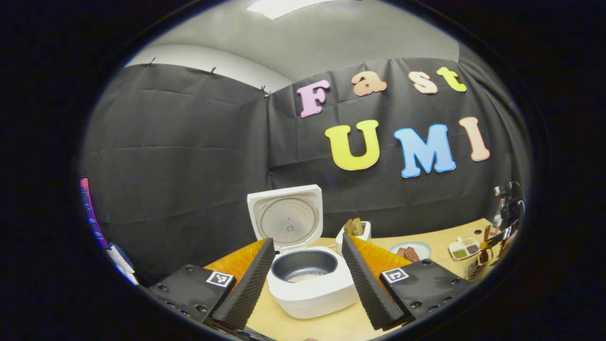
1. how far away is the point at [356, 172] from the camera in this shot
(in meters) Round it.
0.89 m.
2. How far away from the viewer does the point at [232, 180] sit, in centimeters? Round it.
96 cm.
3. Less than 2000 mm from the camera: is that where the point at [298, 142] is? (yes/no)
Yes.
